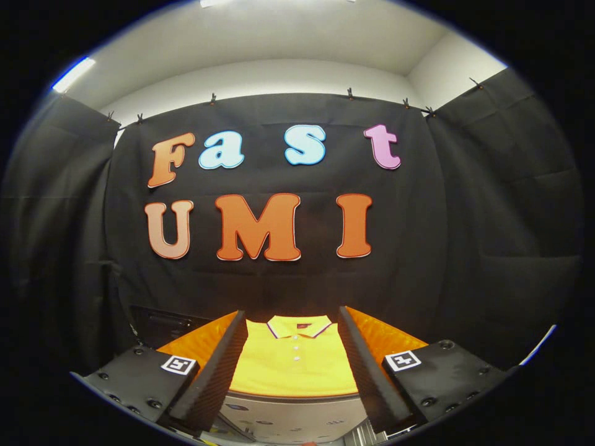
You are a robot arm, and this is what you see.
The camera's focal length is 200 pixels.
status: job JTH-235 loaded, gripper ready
Relative to the camera, is the yellow polo shirt at (x=294, y=362) nearer than the black cloth wall at (x=287, y=285)?
Yes
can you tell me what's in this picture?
a fisheye view of a two-fingered gripper in front of a collared top on a pale surface, with big colourful letters on black cloth hung behind it.
Point (x=352, y=131) is how far from the black cloth wall at (x=287, y=285) (meters)?
0.923 meters
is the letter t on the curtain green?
no, the t on the curtain is pinkish purple.
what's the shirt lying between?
it's lying between the two gripper fingers, on a pale surface.
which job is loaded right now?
the loaded job is JTH-235.
Looking at this photo, what's the depth of point (x=353, y=263) (meters)?
0.857 meters
